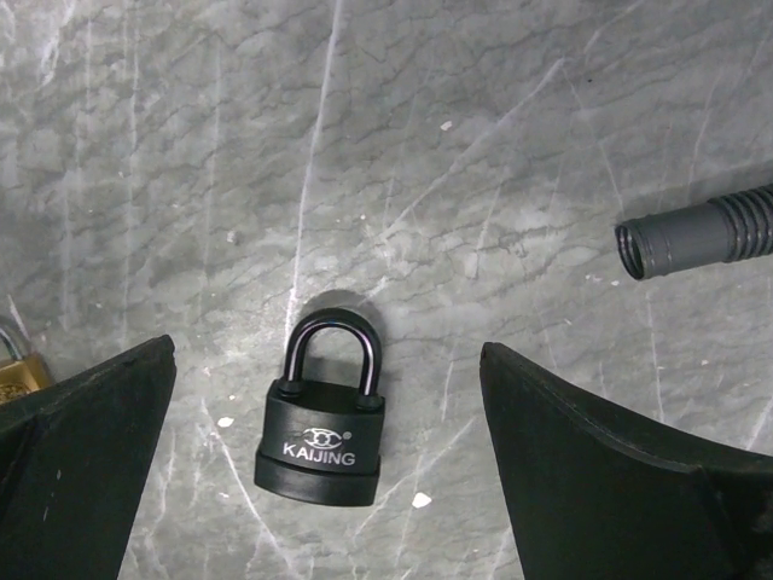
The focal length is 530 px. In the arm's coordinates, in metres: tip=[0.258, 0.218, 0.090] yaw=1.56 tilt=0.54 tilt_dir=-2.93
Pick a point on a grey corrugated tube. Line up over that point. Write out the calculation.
Grey corrugated tube: pixel (728, 236)
Going straight down, the gripper lands at: (356, 267)
Error right in the image ≈ 0.135 m
Error up in the image ≈ 0.021 m
Image right, in the arm's axes = (cos(yaw), sin(yaw)) = (cos(1.56), sin(1.56)) = (0.011, 1.000)
Image up, in the arm's axes = (-sin(yaw), cos(yaw)) = (-1.000, 0.011)
Move = error right × image right + error up × image up = 0.135 × (0.011, 1.000) + 0.021 × (-1.000, 0.011) = (-0.020, 0.135) m
New position = tip + move = (0.258, 0.218) + (-0.020, 0.135) = (0.238, 0.353) m
Distance to move = √((-0.020)² + 0.135²) = 0.136 m
Lined up to begin with (within 0.02 m)? 0.136 ≥ 0.02, so no
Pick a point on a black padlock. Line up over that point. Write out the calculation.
Black padlock: pixel (324, 441)
Going straight down, the gripper lands at: (356, 267)
Error right in the image ≈ -0.011 m
Error up in the image ≈ -0.071 m
Image right, in the arm's axes = (cos(yaw), sin(yaw)) = (cos(1.56), sin(1.56)) = (0.011, 1.000)
Image up, in the arm's axes = (-sin(yaw), cos(yaw)) = (-1.000, 0.011)
Move = error right × image right + error up × image up = -0.011 × (0.011, 1.000) + (-0.071) × (-1.000, 0.011) = (0.071, -0.012) m
New position = tip + move = (0.258, 0.218) + (0.071, -0.012) = (0.329, 0.206) m
Distance to move = √(0.071² + (-0.012)²) = 0.072 m
Lined up to begin with (within 0.02 m)? 0.072 ≥ 0.02, so no
